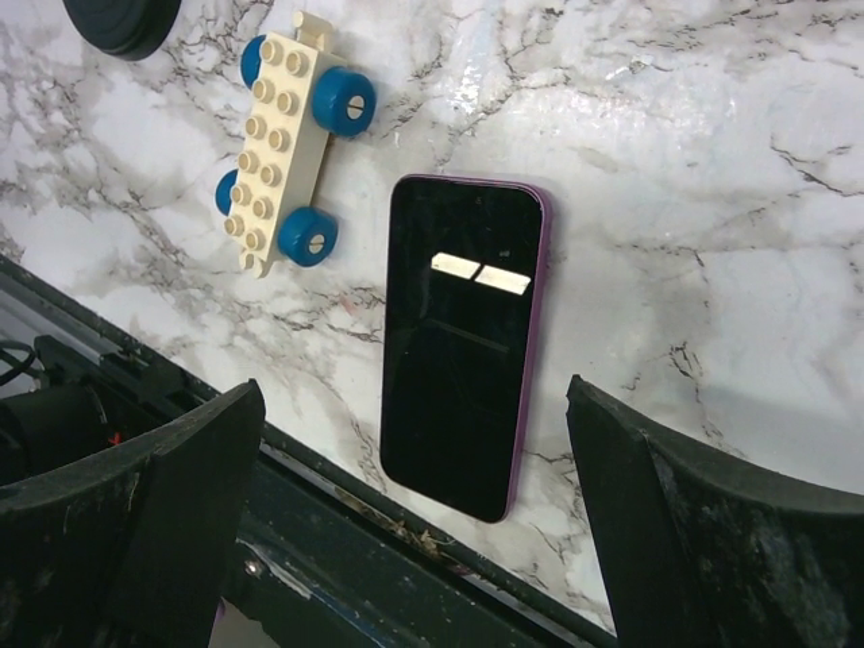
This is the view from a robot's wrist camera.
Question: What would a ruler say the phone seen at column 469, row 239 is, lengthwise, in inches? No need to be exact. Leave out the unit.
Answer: 6

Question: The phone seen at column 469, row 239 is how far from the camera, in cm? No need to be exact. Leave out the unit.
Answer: 21

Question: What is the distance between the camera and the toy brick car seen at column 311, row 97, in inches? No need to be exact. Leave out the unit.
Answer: 9

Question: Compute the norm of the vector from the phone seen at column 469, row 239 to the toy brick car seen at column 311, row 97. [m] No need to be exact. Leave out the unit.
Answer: 0.09

